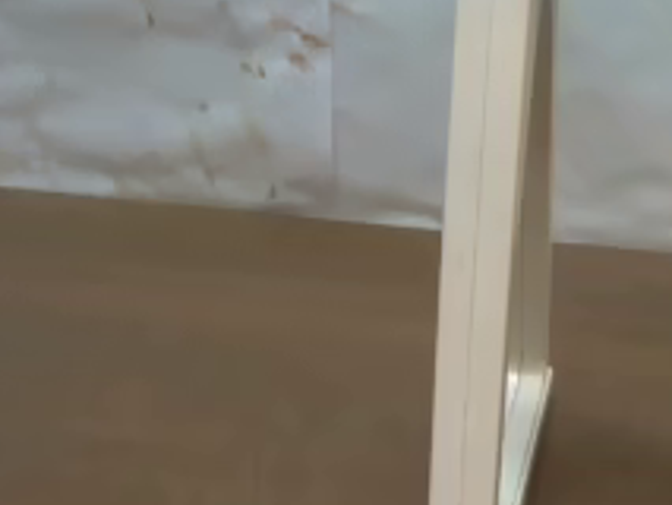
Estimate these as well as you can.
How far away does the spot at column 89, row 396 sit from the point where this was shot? 0.496m
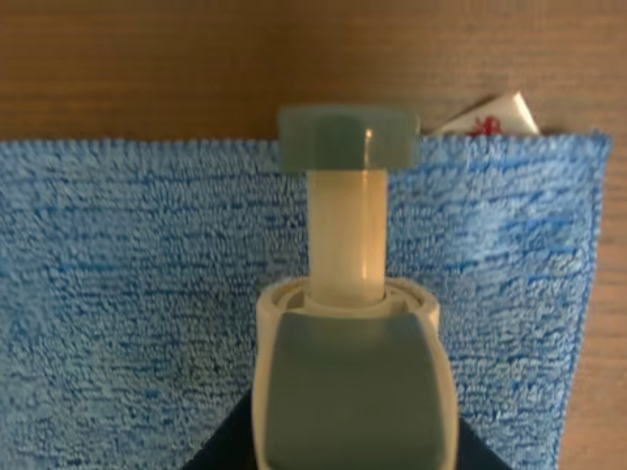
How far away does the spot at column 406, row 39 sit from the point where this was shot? 0.100m
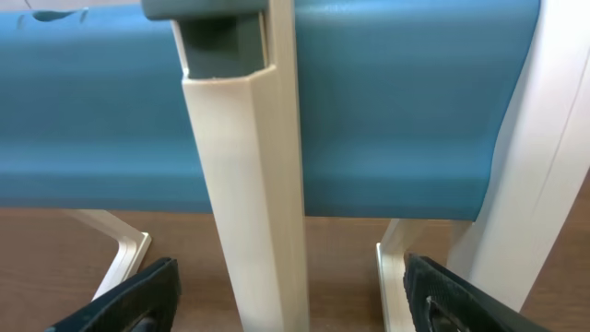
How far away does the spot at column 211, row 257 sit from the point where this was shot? 0.350m
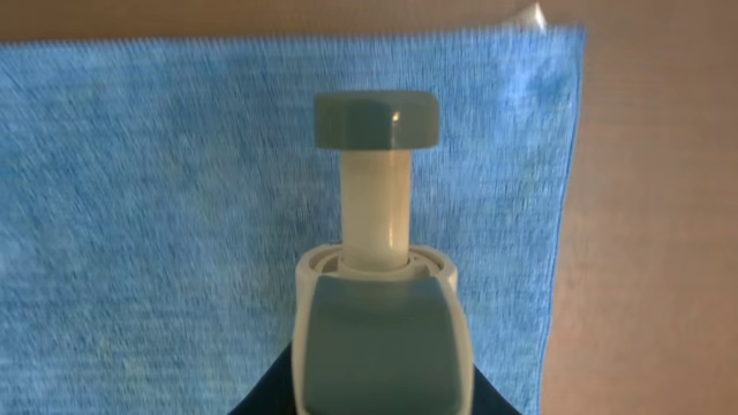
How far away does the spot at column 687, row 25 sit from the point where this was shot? 0.157m
